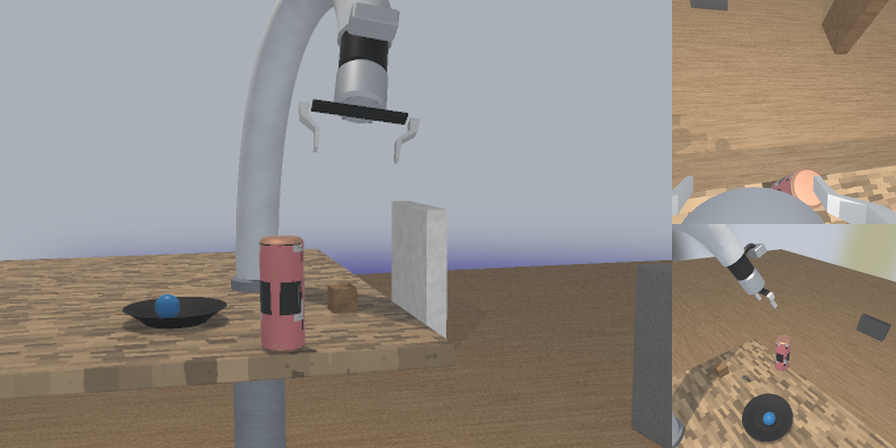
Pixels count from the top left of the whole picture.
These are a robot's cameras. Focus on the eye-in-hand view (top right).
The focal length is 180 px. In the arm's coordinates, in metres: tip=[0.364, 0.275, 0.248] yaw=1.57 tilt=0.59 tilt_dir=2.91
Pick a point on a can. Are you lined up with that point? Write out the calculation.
Can: pixel (800, 186)
Going straight down, the gripper lands at: (735, 200)
Gap right in the image ≈ 0.078 m
Gap up in the image ≈ 0.010 m
Image right, in the arm's axes = (cos(yaw), sin(yaw)) = (cos(1.57), sin(1.57)) = (0.001, 1.000)
Image up, in the arm's axes = (-sin(yaw), cos(yaw)) = (-1.000, 0.001)
Move = gap right × image right + gap up × image up = 0.078 × (0.001, 1.000) + 0.010 × (-1.000, 0.001) = (-0.010, 0.078) m
Goal = tip + move = (0.364, 0.275) + (-0.010, 0.078) = (0.354, 0.353) m
Distance to move = √((-0.010)² + 0.078²) = 0.079 m
Lined up (within 0.02 m)? 0.079 ≥ 0.02, so no
